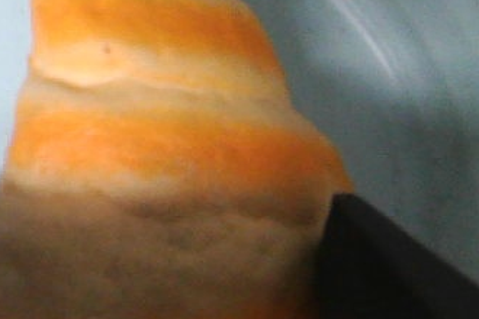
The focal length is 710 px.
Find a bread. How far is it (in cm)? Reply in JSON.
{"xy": [157, 208], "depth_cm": 10.6}
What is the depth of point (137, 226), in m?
0.105
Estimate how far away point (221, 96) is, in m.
0.119
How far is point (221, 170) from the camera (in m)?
0.109
